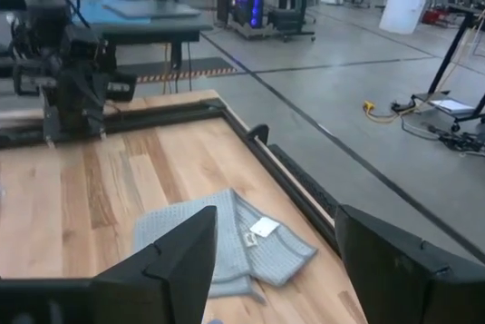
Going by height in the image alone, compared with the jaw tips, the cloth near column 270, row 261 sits lower.
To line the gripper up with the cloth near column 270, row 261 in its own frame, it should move 0.023 meters right and 0.243 meters down.
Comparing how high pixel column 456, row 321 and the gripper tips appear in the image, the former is lower.
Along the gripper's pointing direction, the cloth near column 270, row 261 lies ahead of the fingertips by 0.277 meters.
